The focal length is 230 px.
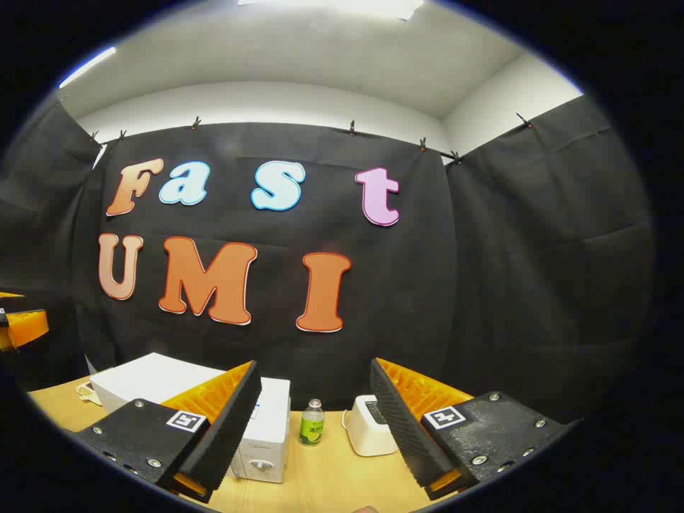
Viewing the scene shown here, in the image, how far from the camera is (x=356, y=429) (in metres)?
0.431

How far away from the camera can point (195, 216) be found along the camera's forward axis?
668 mm

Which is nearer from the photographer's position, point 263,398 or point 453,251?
point 263,398

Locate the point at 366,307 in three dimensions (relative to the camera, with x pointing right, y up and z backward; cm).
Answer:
(8.5, -19.2, -74.0)

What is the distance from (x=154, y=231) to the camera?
0.619m

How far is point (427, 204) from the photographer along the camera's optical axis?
0.871 meters

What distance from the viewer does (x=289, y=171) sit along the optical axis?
2.518 ft

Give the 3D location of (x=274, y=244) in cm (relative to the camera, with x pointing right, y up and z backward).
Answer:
(-21.7, 4.7, -71.1)

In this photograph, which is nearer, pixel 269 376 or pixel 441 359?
pixel 269 376

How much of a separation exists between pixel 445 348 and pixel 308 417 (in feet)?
1.993

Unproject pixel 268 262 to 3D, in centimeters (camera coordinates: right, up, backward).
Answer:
(-23.2, -2.2, -69.6)

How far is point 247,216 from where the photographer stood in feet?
2.328

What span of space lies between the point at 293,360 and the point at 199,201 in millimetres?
719

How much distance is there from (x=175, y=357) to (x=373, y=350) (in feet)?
2.327

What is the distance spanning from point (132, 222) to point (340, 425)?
1.149m

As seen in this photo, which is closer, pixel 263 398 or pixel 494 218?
pixel 263 398

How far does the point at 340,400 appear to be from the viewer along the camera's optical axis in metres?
0.665

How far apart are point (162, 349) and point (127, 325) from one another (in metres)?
0.199

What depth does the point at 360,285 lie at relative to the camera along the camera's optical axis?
2.458ft

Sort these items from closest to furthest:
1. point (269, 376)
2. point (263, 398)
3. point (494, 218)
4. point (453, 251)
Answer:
1. point (263, 398)
2. point (269, 376)
3. point (494, 218)
4. point (453, 251)

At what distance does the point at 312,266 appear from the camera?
724 millimetres

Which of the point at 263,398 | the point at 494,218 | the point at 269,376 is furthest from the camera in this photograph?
the point at 494,218

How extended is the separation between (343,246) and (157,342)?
2.586 ft
